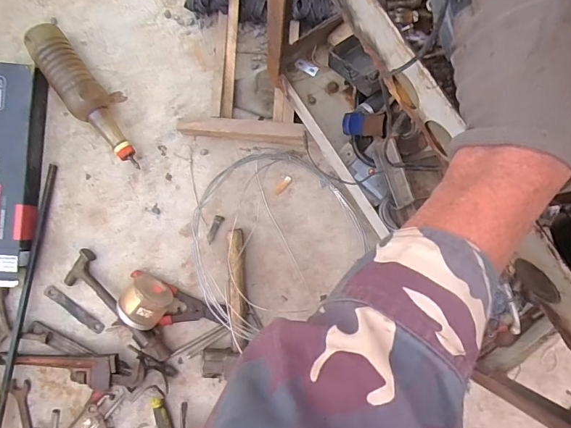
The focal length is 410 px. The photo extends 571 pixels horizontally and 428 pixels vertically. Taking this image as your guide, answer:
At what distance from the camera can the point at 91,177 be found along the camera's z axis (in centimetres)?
77.6

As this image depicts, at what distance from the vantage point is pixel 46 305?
29.45 inches

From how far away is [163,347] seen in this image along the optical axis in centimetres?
76.5

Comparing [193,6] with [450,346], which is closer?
[450,346]

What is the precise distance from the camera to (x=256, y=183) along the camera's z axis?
808mm

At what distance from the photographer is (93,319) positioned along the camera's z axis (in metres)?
0.770

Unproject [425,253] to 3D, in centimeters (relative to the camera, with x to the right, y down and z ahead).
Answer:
(7.0, 2.0, 20.8)

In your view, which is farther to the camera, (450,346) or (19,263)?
(19,263)

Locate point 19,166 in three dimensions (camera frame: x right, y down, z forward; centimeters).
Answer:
(-47.8, -8.6, 71.5)

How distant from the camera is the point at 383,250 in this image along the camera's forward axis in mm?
228

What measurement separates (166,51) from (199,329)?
0.556 m

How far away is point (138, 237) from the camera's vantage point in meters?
0.791

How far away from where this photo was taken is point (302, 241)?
2.734 ft

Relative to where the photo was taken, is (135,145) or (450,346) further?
(135,145)

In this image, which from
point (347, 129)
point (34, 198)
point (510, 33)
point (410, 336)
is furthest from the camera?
point (34, 198)

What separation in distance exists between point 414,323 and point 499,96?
5.60 inches

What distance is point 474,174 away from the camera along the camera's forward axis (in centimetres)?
23.3

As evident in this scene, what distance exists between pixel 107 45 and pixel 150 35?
0.085 metres

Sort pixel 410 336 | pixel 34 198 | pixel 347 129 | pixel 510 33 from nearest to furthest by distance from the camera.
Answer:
pixel 410 336 < pixel 510 33 < pixel 347 129 < pixel 34 198

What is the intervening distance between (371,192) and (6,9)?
2.501ft

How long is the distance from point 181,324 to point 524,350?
61.0cm

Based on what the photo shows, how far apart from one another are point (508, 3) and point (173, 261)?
2.254 ft

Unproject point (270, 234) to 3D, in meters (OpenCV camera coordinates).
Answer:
(-0.029, 0.040, 0.811)
